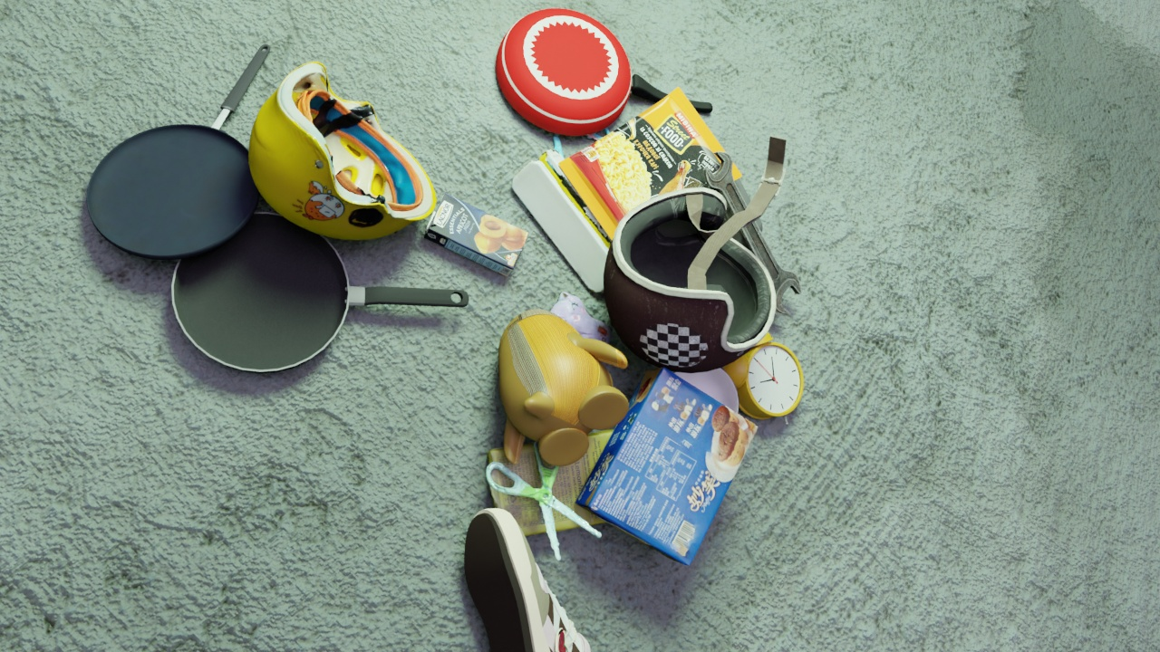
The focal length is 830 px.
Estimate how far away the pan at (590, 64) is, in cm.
127.2
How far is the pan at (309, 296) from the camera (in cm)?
105.8
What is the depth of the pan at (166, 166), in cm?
105.5
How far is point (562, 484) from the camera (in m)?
1.073
